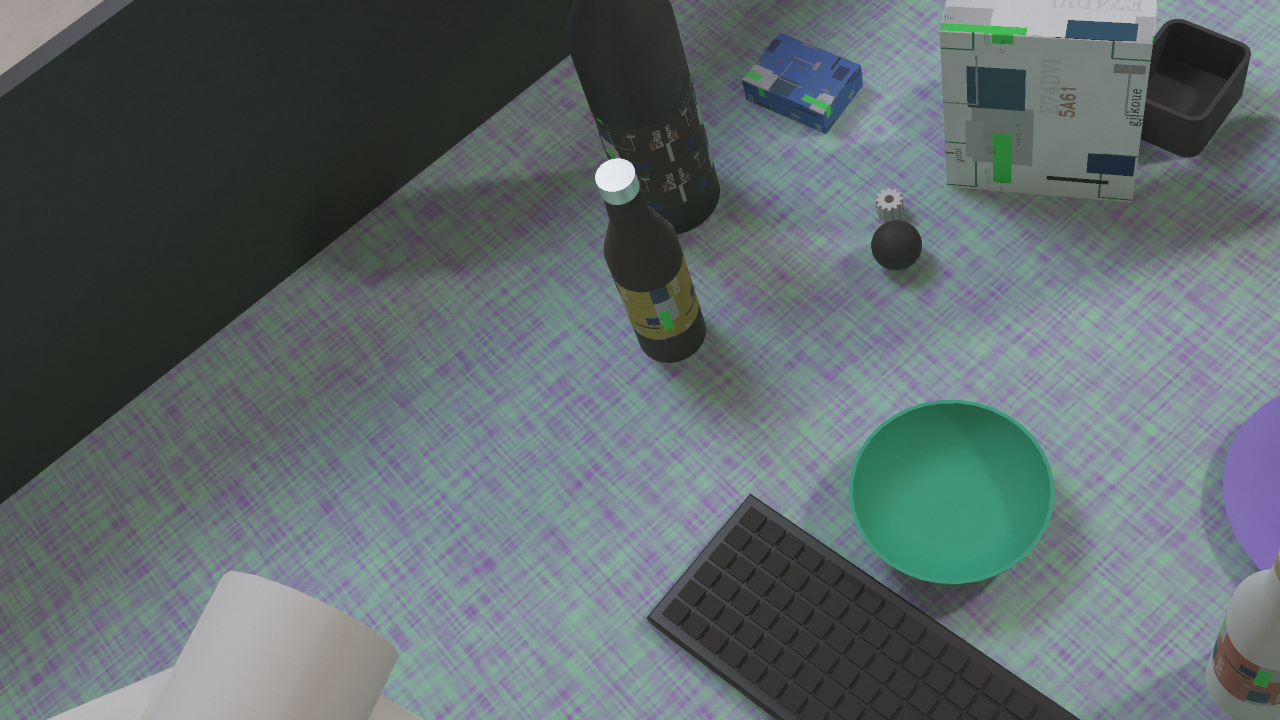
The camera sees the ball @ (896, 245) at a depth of 4.2 ft.
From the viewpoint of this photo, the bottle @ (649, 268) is 3.9 ft away.
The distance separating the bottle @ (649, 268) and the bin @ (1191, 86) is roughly 1.7 ft.
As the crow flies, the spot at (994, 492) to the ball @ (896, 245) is 0.7 ft.
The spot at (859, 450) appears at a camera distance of 3.9 ft.
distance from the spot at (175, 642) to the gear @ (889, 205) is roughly 2.3 ft
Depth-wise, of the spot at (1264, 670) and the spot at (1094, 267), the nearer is the spot at (1264, 670).
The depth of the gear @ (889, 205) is 4.3 ft.
